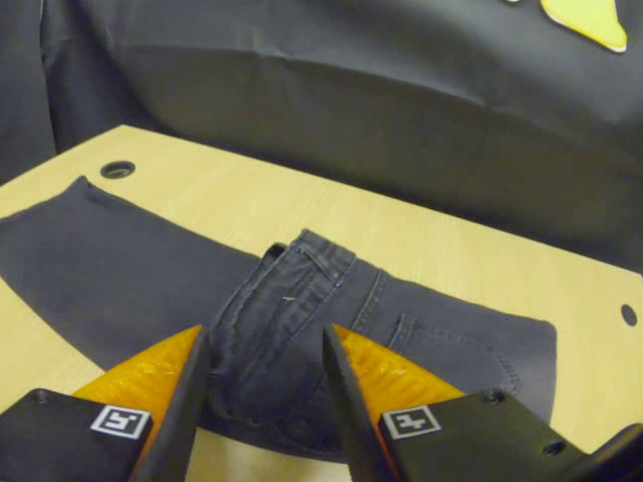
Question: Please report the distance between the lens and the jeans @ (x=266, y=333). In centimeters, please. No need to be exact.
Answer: 20 centimeters

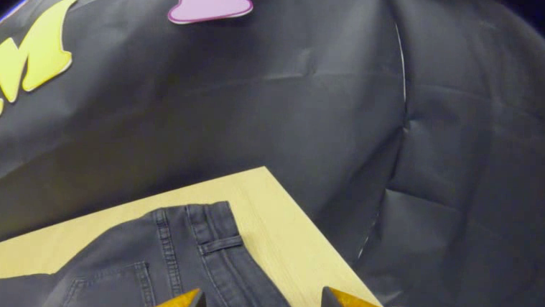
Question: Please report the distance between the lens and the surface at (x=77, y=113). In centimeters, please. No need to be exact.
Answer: 34 centimeters

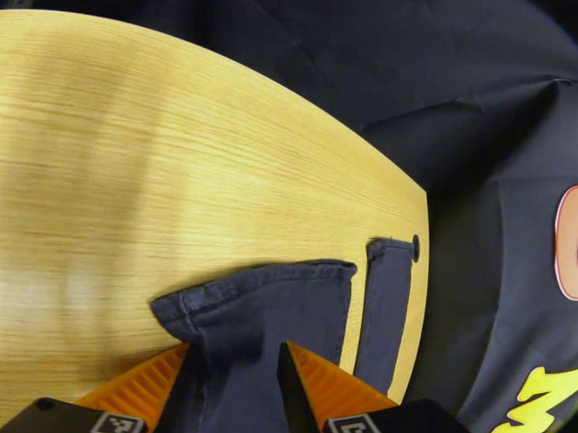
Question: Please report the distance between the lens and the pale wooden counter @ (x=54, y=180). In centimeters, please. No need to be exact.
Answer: 8 centimeters

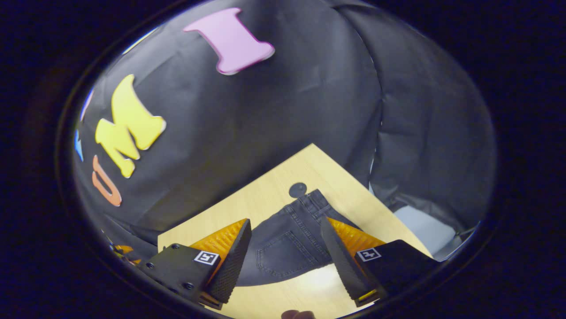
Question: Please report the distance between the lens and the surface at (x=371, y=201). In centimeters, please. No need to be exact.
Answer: 29 centimeters

